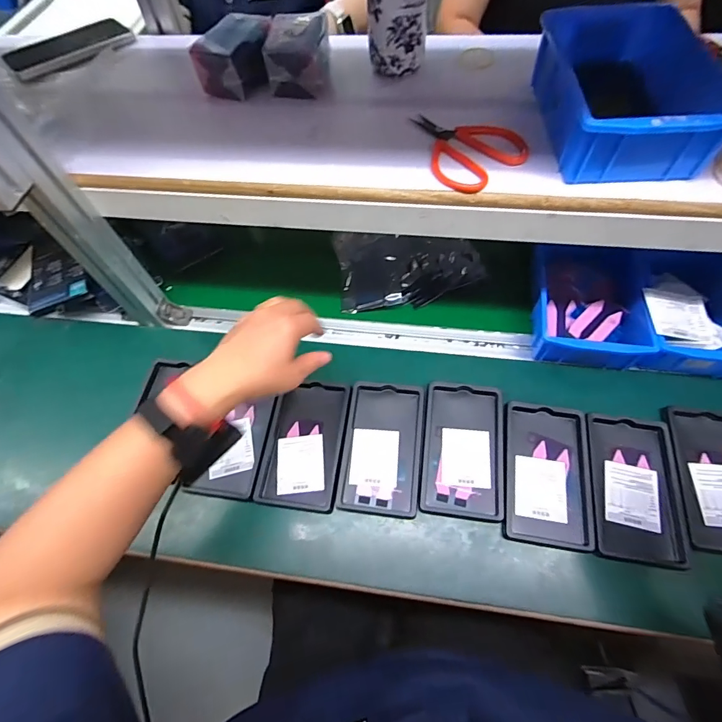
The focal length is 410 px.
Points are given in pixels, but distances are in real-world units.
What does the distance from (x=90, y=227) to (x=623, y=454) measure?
67.2 centimetres

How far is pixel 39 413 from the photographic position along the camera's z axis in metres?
0.56

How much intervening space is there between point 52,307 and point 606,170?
2.333ft

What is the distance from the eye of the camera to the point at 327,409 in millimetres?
526

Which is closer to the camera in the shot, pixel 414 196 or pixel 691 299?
pixel 414 196

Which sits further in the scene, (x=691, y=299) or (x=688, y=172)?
(x=691, y=299)

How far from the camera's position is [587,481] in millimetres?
466

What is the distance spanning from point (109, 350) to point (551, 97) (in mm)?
635

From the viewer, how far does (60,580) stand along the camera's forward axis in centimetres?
27.6

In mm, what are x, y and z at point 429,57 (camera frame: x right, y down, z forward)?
(85, -376, 508)

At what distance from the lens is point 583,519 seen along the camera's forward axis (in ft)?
1.47

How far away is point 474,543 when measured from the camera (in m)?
0.45

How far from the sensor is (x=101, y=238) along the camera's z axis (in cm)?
48.2

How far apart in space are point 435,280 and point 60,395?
1.799 feet

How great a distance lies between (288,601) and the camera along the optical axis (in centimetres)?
56.5

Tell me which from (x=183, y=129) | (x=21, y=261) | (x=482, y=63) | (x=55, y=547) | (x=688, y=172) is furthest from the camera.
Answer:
(x=21, y=261)

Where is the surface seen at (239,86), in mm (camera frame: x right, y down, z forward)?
(-138, -312, 465)

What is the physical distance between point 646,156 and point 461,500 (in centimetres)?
38.2

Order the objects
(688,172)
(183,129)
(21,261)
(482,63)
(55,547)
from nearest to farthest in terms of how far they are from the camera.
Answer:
(55,547), (688,172), (482,63), (183,129), (21,261)

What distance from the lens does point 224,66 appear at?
45.5cm

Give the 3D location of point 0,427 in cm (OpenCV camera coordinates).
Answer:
(-48.6, 8.9, 55.3)

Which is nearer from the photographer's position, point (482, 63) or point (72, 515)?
point (72, 515)

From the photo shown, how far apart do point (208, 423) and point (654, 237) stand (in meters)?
0.64
